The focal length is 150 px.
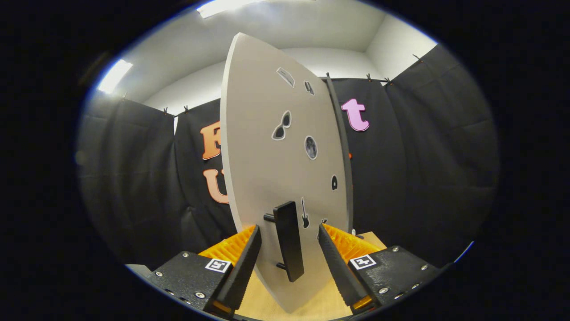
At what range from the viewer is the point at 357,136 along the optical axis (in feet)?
2.878

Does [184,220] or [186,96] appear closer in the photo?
[184,220]

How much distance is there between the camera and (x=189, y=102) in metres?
1.087

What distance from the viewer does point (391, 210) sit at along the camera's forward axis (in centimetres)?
82.7

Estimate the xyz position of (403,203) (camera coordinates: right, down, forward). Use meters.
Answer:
(0.862, 0.323, 0.811)

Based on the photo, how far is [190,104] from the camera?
42.56 inches

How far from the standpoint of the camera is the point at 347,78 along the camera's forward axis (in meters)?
0.893

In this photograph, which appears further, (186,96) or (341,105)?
(186,96)

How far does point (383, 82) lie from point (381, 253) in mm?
1453

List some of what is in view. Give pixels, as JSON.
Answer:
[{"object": "pale shoe cabinet door", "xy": [267, 133]}, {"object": "black bar handle", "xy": [288, 241]}]

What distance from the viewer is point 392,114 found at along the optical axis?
2.754 feet

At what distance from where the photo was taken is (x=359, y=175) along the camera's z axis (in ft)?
2.856

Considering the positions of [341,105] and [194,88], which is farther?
[194,88]

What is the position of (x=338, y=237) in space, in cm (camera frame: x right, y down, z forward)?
(4.5, 7.3, 11.1)

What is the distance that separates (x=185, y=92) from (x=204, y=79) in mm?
271

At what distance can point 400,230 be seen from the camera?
800mm

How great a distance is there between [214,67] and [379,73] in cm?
184.1

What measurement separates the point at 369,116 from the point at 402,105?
1.080ft
